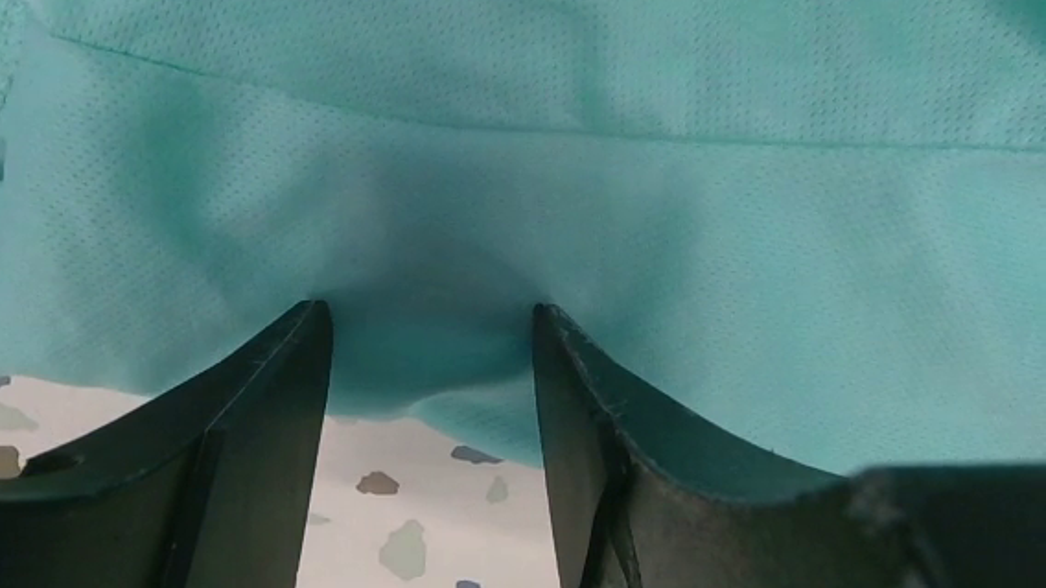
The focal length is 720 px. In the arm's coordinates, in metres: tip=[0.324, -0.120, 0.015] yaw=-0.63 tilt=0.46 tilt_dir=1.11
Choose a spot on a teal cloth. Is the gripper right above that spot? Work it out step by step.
Teal cloth: pixel (660, 45)
Going straight down, the gripper lands at: (428, 317)
Gap right in the picture ≈ 0.040 m
Gap up in the picture ≈ 0.057 m
Picture right, in the arm's axes = (cos(yaw), sin(yaw)) = (cos(-0.63), sin(-0.63)) = (0.808, -0.589)
Picture up, in the arm's axes = (-sin(yaw), cos(yaw)) = (0.589, 0.808)
Move = gap right × picture right + gap up × picture up = 0.040 × (0.808, -0.589) + 0.057 × (0.589, 0.808) = (0.066, 0.022) m
New position = tip + move = (0.324, -0.120) + (0.066, 0.022) = (0.390, -0.098) m
Length of the move = √(0.066² + 0.022²) = 0.070 m
Lined up (within 0.02 m)? 0.070 ≥ 0.02, so no
